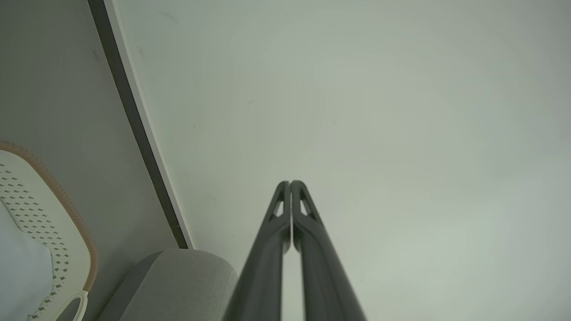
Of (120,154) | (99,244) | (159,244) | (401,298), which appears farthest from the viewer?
(401,298)

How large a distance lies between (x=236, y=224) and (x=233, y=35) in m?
0.66

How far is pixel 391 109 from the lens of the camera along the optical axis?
1.992 ft

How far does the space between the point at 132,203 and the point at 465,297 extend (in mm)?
1612

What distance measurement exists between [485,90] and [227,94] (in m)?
0.70

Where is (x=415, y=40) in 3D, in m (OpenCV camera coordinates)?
(0.316, -0.316, 0.515)

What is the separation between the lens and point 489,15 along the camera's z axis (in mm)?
475

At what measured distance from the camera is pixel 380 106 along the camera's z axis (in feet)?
1.98

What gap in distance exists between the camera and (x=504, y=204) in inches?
29.78

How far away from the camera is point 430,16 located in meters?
0.49

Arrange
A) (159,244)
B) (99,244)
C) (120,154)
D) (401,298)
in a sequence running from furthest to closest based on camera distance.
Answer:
(401,298)
(159,244)
(120,154)
(99,244)

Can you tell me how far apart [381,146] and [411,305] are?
1.03 metres

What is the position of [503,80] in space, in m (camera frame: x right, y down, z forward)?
(0.579, -0.239, 0.546)

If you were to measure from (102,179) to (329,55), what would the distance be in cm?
68.0

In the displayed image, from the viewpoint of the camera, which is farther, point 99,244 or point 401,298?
point 401,298

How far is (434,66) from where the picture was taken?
1.778ft

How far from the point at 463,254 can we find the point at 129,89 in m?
1.39

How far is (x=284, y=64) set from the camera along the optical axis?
0.56 meters

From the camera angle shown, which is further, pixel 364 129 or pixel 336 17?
pixel 364 129

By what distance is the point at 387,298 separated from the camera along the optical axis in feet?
3.67

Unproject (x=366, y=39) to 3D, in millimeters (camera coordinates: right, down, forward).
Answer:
(195, -317, 519)

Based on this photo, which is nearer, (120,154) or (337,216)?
(120,154)

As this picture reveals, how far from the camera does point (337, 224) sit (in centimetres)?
85.2
